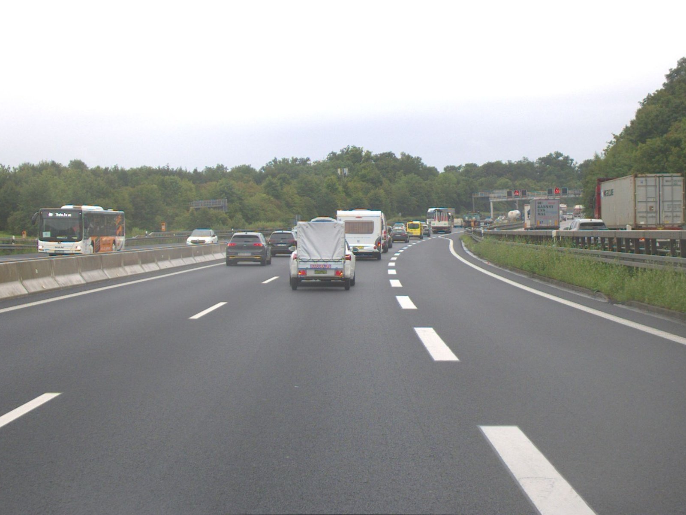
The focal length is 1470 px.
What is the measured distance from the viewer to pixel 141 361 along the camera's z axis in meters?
17.3

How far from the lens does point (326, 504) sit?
8196 millimetres

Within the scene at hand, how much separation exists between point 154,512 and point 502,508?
1921mm

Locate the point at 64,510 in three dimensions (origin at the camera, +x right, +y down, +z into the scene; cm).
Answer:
(-153, 138, 806)

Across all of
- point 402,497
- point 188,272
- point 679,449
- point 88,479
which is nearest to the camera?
point 402,497

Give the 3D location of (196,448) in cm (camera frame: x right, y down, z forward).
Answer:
(-104, 134, 1043)

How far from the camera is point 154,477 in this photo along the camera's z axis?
361 inches

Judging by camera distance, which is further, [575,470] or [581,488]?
[575,470]

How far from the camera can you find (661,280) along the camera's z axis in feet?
104

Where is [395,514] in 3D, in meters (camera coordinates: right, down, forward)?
(0.29, 1.39, 8.03)

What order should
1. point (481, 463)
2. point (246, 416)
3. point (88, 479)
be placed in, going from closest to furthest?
point (88, 479) → point (481, 463) → point (246, 416)

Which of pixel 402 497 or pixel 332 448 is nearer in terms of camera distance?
pixel 402 497

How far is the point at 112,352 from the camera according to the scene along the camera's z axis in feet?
61.0

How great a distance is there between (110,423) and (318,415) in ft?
5.75

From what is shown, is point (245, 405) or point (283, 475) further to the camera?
point (245, 405)

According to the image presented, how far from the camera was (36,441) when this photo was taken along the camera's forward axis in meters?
10.7

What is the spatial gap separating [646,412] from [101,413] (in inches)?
184

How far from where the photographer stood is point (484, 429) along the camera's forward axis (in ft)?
37.7

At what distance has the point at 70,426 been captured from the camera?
1156 centimetres

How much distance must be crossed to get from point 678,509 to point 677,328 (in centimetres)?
1596

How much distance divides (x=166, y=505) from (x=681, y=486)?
10.4 ft

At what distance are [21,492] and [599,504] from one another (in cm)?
339

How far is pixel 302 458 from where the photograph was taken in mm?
10024
